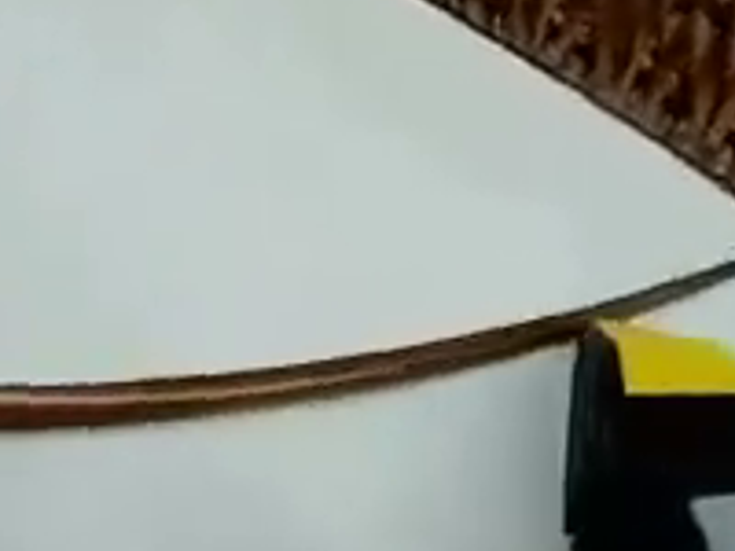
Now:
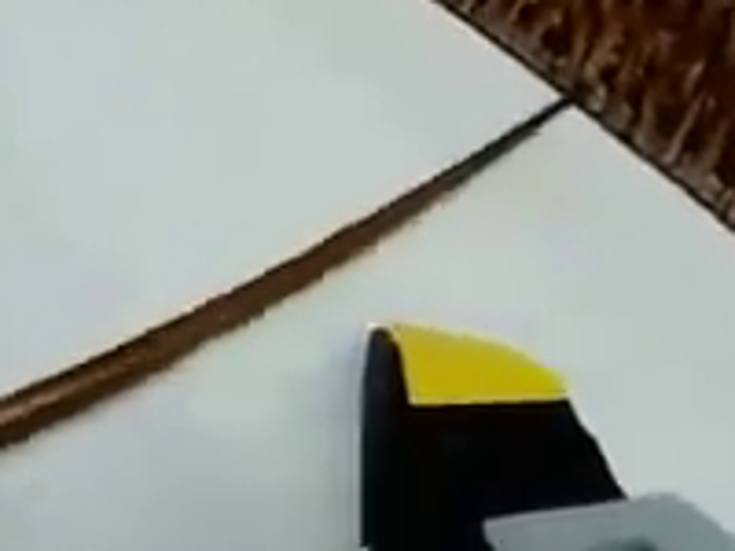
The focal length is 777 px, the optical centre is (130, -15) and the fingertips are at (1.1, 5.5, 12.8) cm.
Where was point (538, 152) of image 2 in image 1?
[669, 225]
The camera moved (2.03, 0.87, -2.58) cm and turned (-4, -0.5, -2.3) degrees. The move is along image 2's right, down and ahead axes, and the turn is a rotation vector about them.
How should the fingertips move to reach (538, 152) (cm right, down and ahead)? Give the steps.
Match in image 1: (669, 225)
Lens distortion: too large to triangulate
Depth: about 15.9 cm
Right of the camera: about 9.4 cm
Down from the camera: about 3.9 cm
From the fingertips = (right, down, depth) - fingertips = (9.4, 3.9, 15.9) - (1.1, 5.5, 12.8) = (8.3, -1.6, 3.1) cm
Would the fingertips close on that exact spot? no
